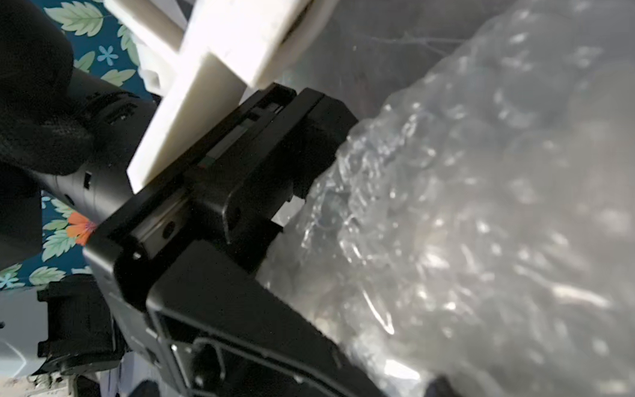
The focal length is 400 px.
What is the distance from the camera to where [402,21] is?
0.18 meters

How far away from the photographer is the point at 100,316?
0.41 m

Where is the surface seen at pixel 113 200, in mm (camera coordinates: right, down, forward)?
(-79, 0, 150)

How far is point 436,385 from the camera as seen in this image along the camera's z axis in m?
0.10

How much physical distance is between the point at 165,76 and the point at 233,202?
4.2cm

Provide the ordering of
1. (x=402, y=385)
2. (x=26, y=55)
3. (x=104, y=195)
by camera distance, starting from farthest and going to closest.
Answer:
(x=104, y=195)
(x=26, y=55)
(x=402, y=385)

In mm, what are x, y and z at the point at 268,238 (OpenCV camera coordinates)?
(-20, 15, 165)

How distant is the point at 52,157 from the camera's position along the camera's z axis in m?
0.14

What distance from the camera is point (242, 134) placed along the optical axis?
14.7cm

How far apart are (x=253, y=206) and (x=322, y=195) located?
0.03 m

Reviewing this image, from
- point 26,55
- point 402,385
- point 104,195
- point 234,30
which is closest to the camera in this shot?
point 234,30

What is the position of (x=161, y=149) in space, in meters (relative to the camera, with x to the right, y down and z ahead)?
(-0.047, -0.014, 0.116)

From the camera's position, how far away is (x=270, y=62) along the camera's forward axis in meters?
0.09

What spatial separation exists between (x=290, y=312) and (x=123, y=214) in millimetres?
58

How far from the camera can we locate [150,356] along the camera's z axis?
142 mm

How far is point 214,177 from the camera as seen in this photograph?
13.2 cm

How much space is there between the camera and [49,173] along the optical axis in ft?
0.49

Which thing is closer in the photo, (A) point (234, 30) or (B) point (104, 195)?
(A) point (234, 30)

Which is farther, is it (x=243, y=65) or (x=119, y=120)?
(x=119, y=120)

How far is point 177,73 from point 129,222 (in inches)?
1.91

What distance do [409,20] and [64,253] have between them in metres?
0.81

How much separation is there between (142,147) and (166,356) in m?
0.06

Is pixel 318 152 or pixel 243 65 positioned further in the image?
pixel 318 152
